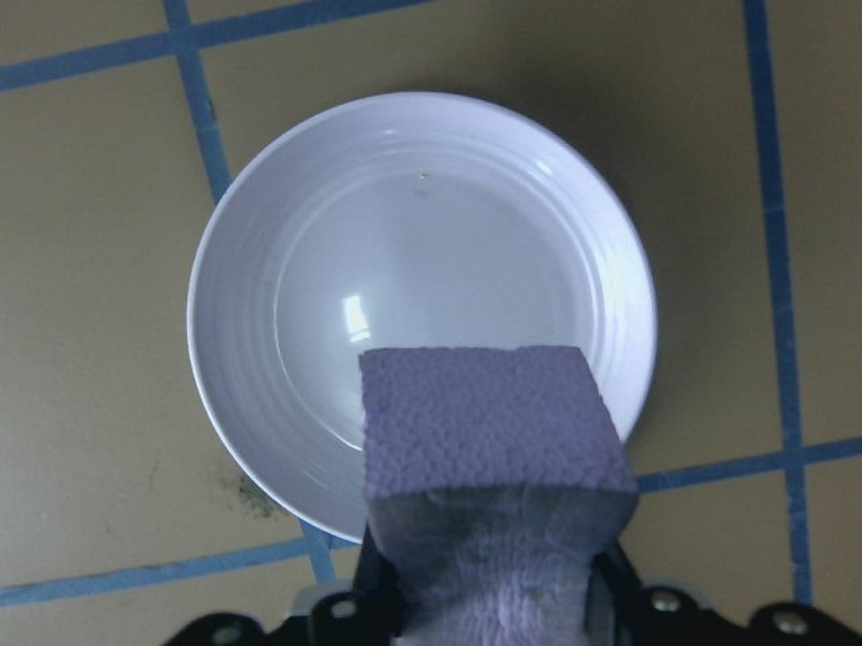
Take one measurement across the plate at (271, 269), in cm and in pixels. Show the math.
Actual size ~ 19.6 cm
Edge pixels: (195, 382), (628, 216)
Apparent size = sqrt((628 - 195)**2 + (382 - 216)**2) = 464 px
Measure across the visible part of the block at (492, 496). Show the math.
Actual size ~ 5.4 cm
Edge pixels: (366, 499), (637, 494)
Apparent size = sqrt((637 - 366)**2 + (499 - 494)**2) = 271 px
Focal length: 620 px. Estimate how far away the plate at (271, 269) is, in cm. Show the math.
Distance = focal length * actual size / apparent size = 620 * 19.6 / 464 = 26.2 cm
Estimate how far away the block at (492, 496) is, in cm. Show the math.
Distance = focal length * actual size / apparent size = 620 * 5.4 / 271 = 12.4 cm
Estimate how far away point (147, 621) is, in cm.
32.0
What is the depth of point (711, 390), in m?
0.30
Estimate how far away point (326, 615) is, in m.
0.11
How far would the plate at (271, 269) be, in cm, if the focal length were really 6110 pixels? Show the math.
Distance = focal length * actual size / apparent size = 6110 * 19.6 / 464 = 258.1 cm
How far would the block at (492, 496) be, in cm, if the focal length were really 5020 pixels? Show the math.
Distance = focal length * actual size / apparent size = 5020 * 5.4 / 271 = 100.0 cm
